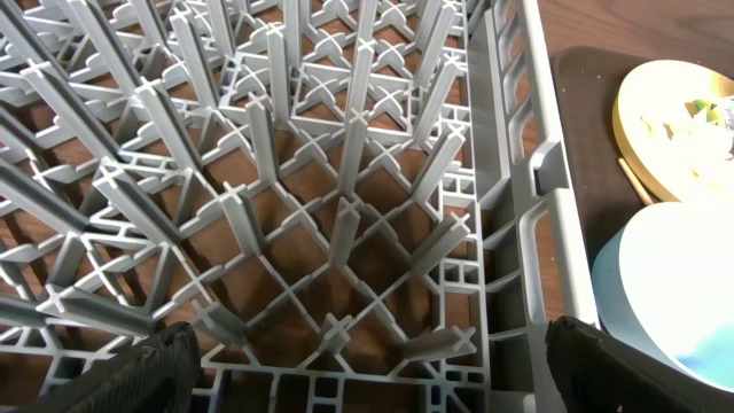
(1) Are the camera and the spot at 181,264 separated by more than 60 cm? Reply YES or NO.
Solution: NO
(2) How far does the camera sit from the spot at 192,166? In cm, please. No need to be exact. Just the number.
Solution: 25
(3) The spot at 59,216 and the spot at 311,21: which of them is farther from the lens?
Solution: spot at 311,21
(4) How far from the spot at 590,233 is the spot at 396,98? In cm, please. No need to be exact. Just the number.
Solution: 19
